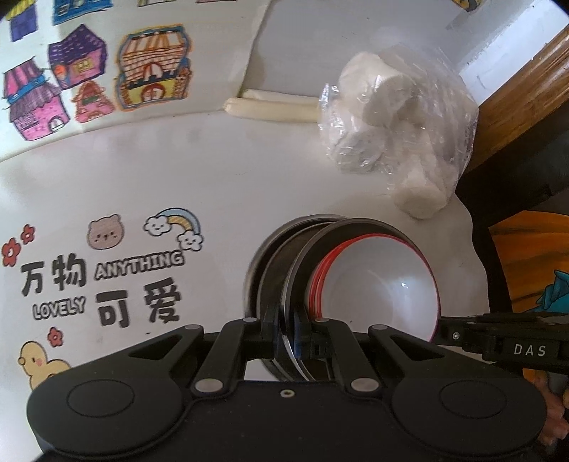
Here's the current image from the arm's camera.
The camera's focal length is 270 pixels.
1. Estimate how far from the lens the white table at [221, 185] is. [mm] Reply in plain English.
That's 258mm.
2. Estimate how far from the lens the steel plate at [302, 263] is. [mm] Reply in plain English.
That's 148mm.
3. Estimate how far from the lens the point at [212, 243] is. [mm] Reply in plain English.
That's 238mm.
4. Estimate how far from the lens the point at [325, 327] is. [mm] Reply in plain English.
That's 100mm.
